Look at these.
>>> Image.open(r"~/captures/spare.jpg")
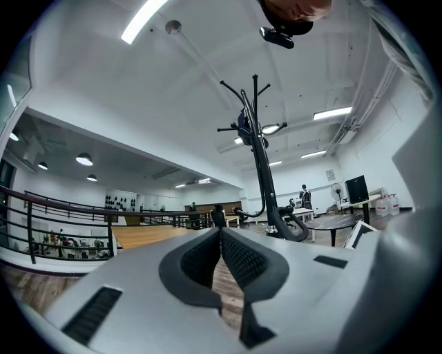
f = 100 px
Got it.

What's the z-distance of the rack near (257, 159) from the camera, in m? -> That's 0.42 m.
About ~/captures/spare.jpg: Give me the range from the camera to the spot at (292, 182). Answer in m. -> That's 5.12 m.
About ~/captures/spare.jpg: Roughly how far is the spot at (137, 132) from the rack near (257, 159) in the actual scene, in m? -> Around 2.42 m, point to point.
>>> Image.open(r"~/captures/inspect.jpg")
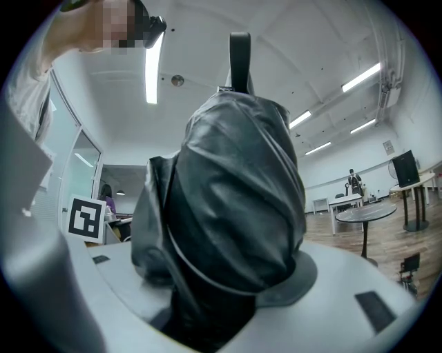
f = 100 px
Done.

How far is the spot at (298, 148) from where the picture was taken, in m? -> Looks like 4.43 m.
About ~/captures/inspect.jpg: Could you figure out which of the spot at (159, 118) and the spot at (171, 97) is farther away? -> The spot at (159, 118) is farther.
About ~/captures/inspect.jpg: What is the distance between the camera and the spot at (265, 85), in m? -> 2.06 m, roughly.
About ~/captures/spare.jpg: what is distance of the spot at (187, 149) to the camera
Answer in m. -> The depth is 3.07 m.
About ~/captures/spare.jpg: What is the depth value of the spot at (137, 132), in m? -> The spot at (137, 132) sits about 1.73 m away.
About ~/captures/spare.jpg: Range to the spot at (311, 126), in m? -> Maybe 2.95 m.
